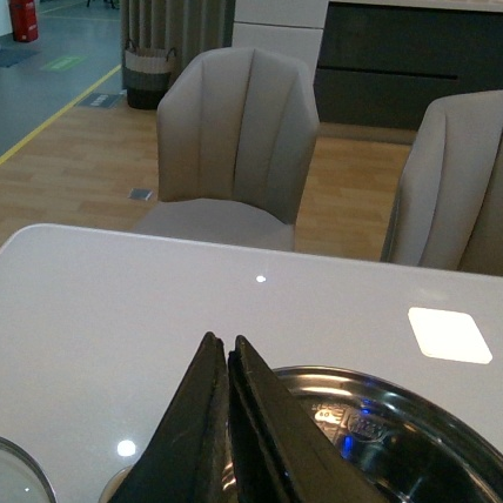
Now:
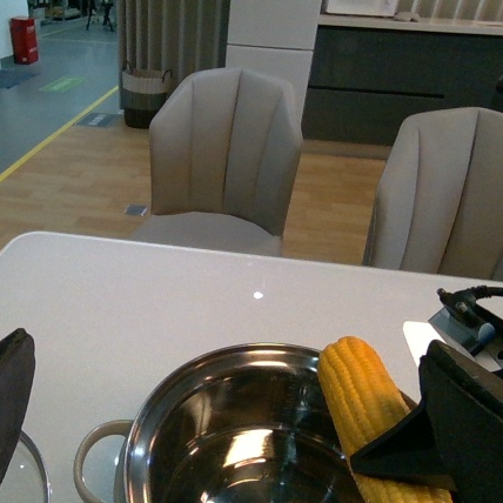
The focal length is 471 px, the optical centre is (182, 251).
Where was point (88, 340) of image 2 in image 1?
[98, 345]
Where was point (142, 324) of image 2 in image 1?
[156, 328]
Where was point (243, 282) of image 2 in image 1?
[258, 280]
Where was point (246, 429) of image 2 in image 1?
hidden
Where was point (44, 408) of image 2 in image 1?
[52, 424]
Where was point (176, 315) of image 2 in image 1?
[193, 317]
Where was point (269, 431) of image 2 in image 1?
hidden
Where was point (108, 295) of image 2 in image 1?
[119, 294]
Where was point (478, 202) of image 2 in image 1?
out of view
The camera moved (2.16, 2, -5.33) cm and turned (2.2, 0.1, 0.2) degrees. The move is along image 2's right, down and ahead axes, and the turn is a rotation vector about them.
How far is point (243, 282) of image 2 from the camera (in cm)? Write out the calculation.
In image 1: (258, 280)
Lens distortion: small
Without the rotation = (258, 280) rotated by (-2.2, -0.1, -0.2) degrees = (258, 298)
Parallax in y = 298 - 282 = 16 px
Pixels from centre = 298 - 251 = 47 px
Depth = (focal length * move down - pixels from centre * move ahead) / parallax = (471 * 2 - 47 * (-5.33)) / 16 = (942 - (-250.51)) / 16 = 1192.51 / 16 = 74.5 cm
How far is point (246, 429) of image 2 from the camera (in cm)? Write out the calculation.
In image 1: hidden, so can't triangulate
Depth by eye: about 41.4 cm
